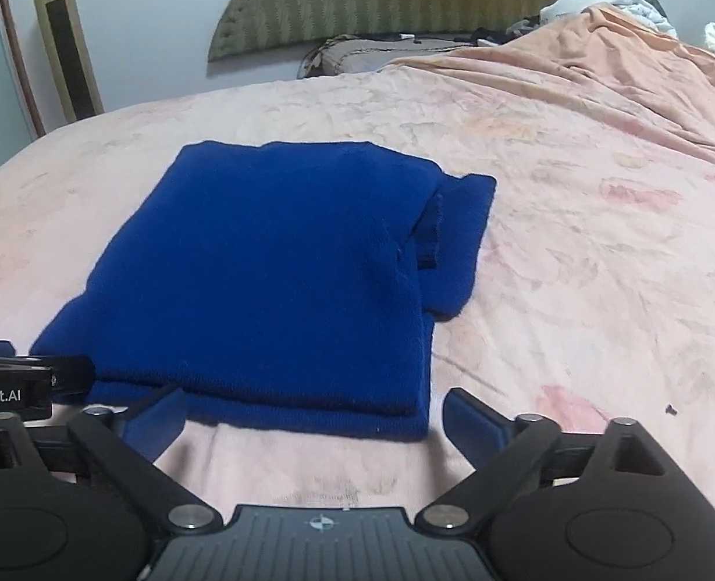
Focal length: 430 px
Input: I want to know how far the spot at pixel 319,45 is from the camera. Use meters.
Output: about 1.331 m
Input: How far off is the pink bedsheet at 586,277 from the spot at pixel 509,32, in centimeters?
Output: about 111.9 cm
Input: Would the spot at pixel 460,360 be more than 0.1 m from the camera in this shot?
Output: yes
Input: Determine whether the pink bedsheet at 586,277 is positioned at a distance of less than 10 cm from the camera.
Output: no
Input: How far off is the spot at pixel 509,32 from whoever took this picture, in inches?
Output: about 40.6 in
